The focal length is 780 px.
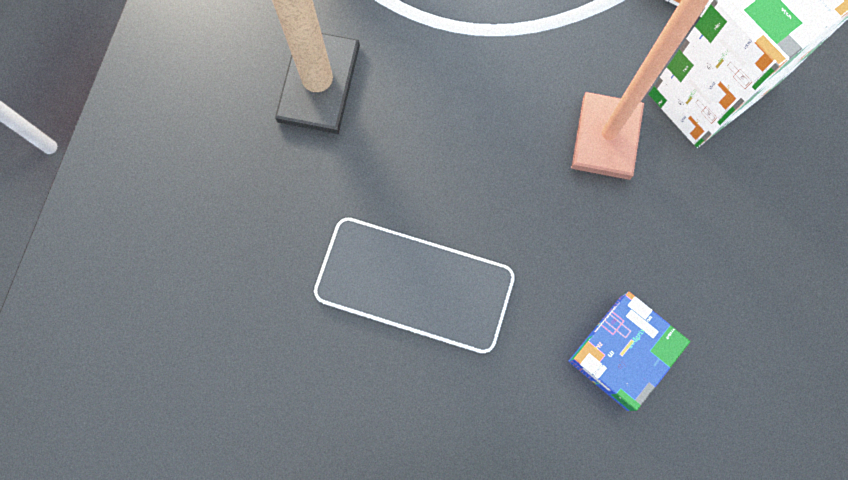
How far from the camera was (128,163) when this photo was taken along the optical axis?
687 millimetres

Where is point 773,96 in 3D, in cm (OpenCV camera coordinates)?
(31.3, -12.9, 70.0)

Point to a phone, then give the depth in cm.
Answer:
(415, 285), 65.4 cm

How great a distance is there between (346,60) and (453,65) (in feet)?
0.32

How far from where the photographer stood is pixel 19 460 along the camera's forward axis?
2.072 ft

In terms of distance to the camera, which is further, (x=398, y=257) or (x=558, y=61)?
(x=558, y=61)

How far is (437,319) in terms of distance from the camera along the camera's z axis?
0.65m

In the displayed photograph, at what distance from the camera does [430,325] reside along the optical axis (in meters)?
0.65

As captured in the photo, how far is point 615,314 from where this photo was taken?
62.8cm

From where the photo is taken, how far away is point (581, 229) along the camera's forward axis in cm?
67.3

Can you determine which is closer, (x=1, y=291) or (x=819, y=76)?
(x=819, y=76)

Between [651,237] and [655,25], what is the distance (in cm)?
20.0

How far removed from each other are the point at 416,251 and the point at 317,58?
0.18m

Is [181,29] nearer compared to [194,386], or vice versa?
[194,386]

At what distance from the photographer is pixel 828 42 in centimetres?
71.2

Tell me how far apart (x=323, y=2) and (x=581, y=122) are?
0.26 metres

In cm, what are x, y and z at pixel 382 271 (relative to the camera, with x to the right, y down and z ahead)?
(-3.5, 2.6, 65.7)

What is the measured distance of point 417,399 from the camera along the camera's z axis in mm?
642
